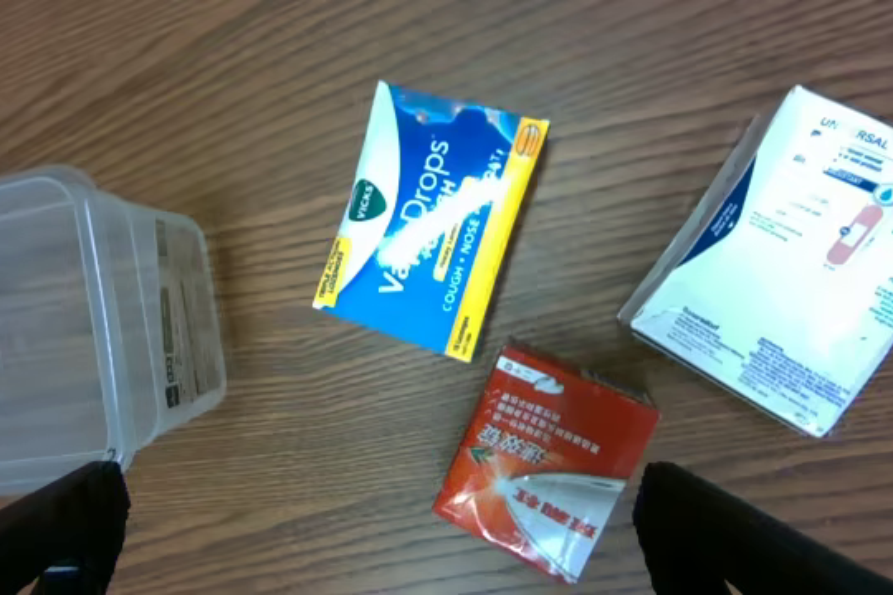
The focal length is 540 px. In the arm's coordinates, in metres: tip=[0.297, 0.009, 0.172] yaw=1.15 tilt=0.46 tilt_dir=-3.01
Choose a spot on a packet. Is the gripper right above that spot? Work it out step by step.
Packet: pixel (553, 445)
Going straight down, the gripper lands at: (461, 357)
Error right in the picture ≈ 0.041 m
Error up in the picture ≈ -0.037 m
Picture right, in the arm's axes = (cos(yaw), sin(yaw)) = (cos(1.15), sin(1.15)) = (0.408, 0.913)
Picture up, in the arm's axes = (-sin(yaw), cos(yaw)) = (-0.913, 0.408)
Move = error right × picture right + error up × picture up = 0.041 × (0.408, 0.913) + (-0.037) × (-0.913, 0.408) = (0.051, 0.022) m
Goal = tip + move = (0.297, 0.009) + (0.051, 0.022) = (0.348, 0.031) m
Distance to move = √(0.051² + 0.022²) = 0.056 m
Lined up (within 0.02 m)? 0.056 ≥ 0.02, so no
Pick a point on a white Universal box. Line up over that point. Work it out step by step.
White Universal box: pixel (769, 298)
Going straight down, the gripper lands at: (461, 357)
Error right in the picture ≈ 0.118 m
Error up in the picture ≈ 0.030 m
Picture right, in the arm's axes = (cos(yaw), sin(yaw)) = (cos(1.15), sin(1.15)) = (0.408, 0.913)
Picture up, in the arm's axes = (-sin(yaw), cos(yaw)) = (-0.913, 0.408)
Move = error right × picture right + error up × picture up = 0.118 × (0.408, 0.913) + 0.030 × (-0.913, 0.408) = (0.021, 0.120) m
Goal = tip + move = (0.297, 0.009) + (0.021, 0.120) = (0.318, 0.129) m
Distance to move = √(0.021² + 0.120²) = 0.122 m
Already lined up (within 0.02 m)? 0.122 ≥ 0.02, so no
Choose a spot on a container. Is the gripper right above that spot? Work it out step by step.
Container: pixel (35, 357)
Going straight down, the gripper lands at: (461, 357)
Error right in the picture ≈ -0.279 m
Error up in the picture ≈ -0.018 m
Picture right, in the arm's axes = (cos(yaw), sin(yaw)) = (cos(1.15), sin(1.15)) = (0.408, 0.913)
Picture up, in the arm's axes = (-sin(yaw), cos(yaw)) = (-0.913, 0.408)
Move = error right × picture right + error up × picture up = -0.279 × (0.408, 0.913) + (-0.018) × (-0.913, 0.408) = (-0.097, -0.262) m
Goal = tip + move = (0.297, 0.009) + (-0.097, -0.262) = (0.200, -0.253) m
Distance to move = √((-0.097)² + (-0.262)²) = 0.279 m
Lined up (within 0.02 m)? 0.279 ≥ 0.02, so no
